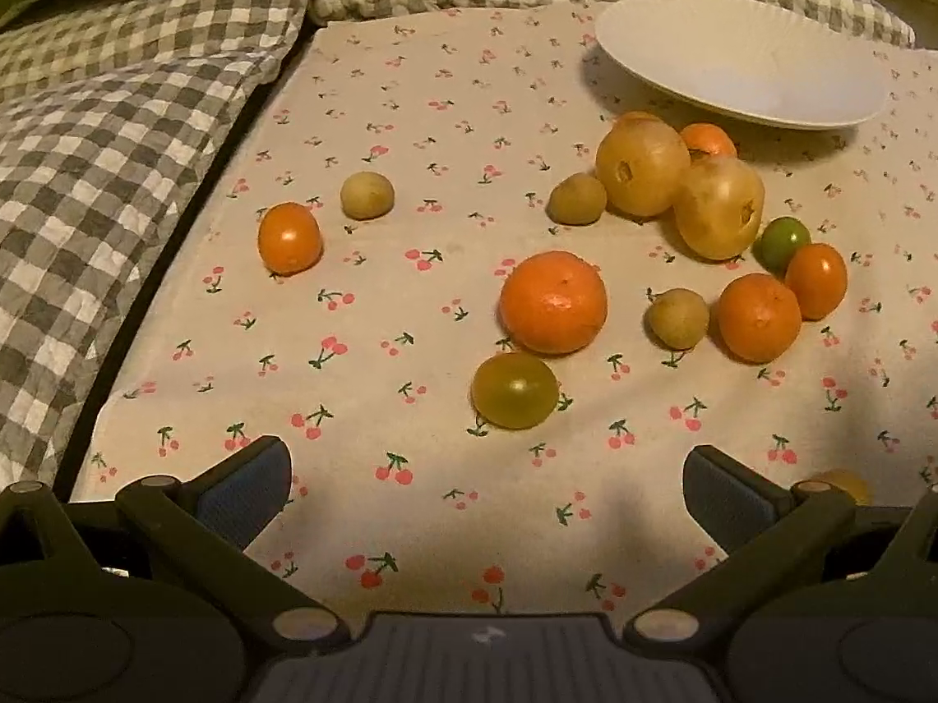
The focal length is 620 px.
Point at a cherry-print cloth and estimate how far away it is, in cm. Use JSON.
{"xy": [423, 88], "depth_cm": 41.1}
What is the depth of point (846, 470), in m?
0.19
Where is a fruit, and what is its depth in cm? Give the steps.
Position in the image: (553, 304)
Edges: (505, 280), (601, 328)
Span in the image = √((601 − 505)² + (328 − 280)²) = 107 px
Real span ≈ 4.3 cm
Depth = focal length × real span / span in the image = 620 × 4.3 / 107 = 24.9 cm
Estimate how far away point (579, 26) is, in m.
0.47
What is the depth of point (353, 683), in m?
0.05
